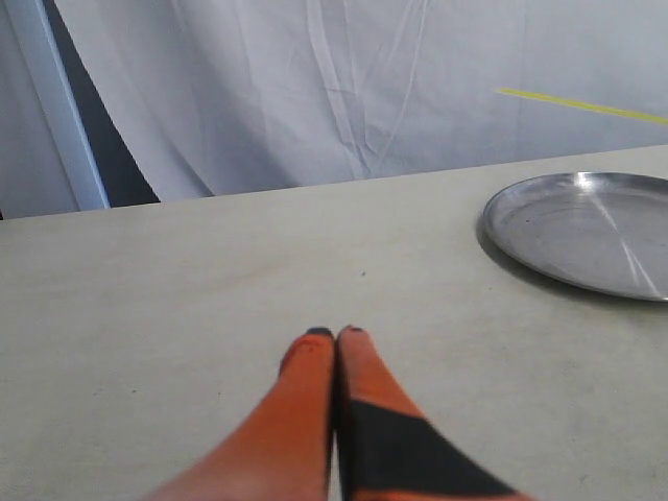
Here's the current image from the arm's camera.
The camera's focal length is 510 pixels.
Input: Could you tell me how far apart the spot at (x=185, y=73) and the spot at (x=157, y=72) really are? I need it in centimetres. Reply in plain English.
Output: In the real scene, the spot at (x=185, y=73) and the spot at (x=157, y=72) are separated by 3.9 centimetres, point to point.
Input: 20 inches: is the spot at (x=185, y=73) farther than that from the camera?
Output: yes
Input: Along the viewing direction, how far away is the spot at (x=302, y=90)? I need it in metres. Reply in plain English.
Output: The spot at (x=302, y=90) has a depth from the camera of 0.754 metres.
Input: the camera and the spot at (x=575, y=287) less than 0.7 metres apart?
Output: yes
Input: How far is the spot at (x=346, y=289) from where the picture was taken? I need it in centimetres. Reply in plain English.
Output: Looking through the camera, the spot at (x=346, y=289) is about 46.5 centimetres away.
